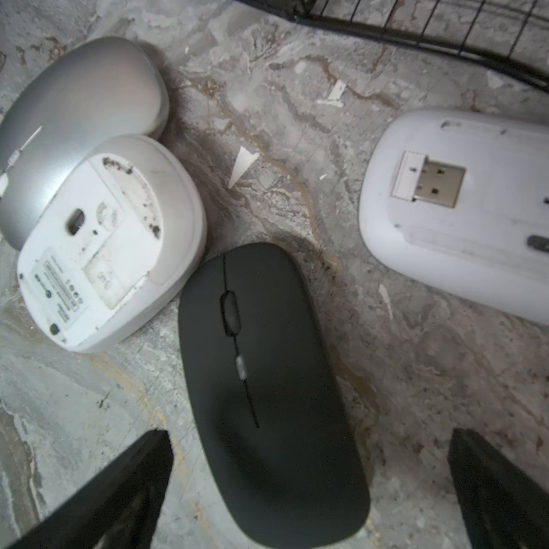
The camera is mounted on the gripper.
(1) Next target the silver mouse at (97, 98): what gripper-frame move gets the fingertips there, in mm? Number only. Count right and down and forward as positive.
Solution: -96, -91, 88
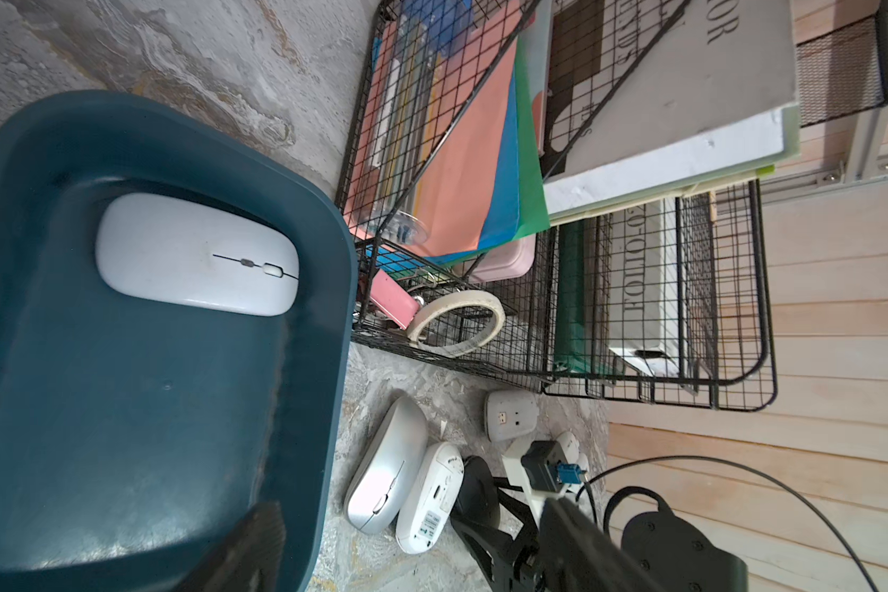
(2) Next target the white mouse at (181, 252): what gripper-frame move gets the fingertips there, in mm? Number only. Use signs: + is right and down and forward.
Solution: -129, -24, 130
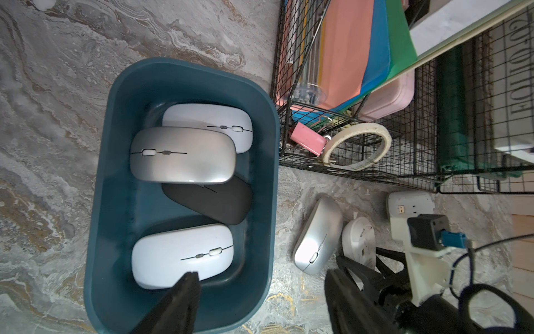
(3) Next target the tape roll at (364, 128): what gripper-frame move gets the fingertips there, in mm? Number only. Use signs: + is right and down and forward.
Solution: 127, -28, 167
